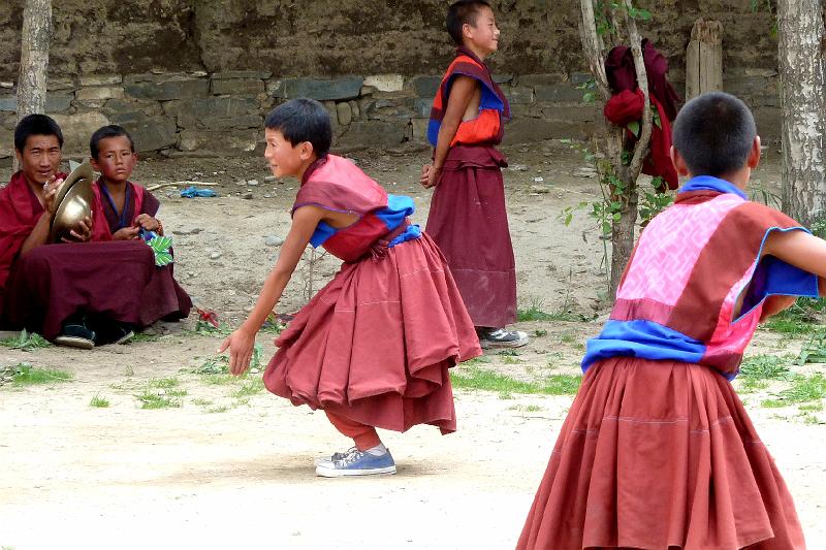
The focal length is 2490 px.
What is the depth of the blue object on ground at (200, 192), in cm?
1895.3
